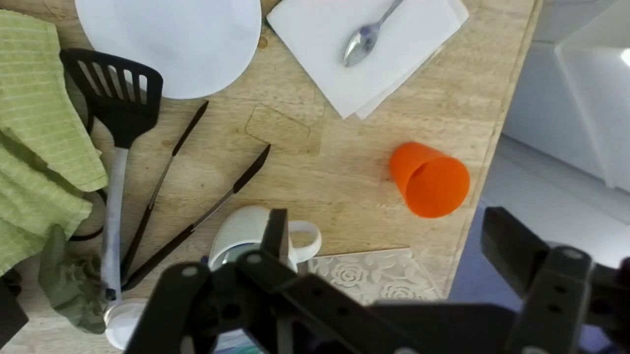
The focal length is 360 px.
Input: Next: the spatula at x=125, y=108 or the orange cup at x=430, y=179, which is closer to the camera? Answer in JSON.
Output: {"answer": "spatula"}
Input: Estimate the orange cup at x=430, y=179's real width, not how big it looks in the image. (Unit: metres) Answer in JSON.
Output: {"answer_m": 0.101}
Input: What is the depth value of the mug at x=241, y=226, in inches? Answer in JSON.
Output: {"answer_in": 15.1}
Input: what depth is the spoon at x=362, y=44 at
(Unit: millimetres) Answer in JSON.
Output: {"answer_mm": 393}
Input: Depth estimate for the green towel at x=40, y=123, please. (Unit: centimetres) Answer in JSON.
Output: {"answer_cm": 35.2}
